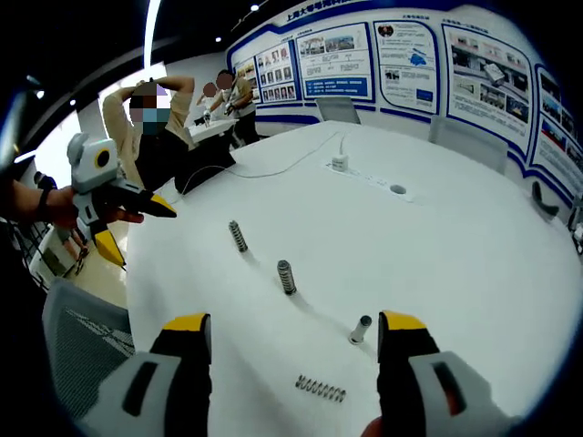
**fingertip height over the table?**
9.1 cm

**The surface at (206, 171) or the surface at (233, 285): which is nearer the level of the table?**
the surface at (233, 285)

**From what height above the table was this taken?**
21.9 cm

